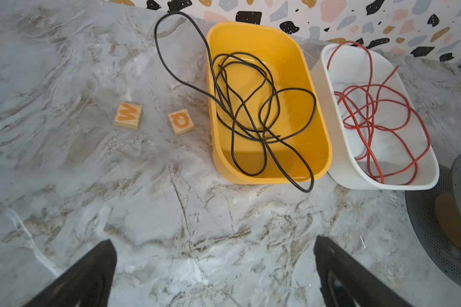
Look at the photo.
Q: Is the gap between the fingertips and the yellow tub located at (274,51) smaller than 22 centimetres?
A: No
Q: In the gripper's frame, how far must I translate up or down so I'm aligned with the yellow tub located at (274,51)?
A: 5.5 centimetres up
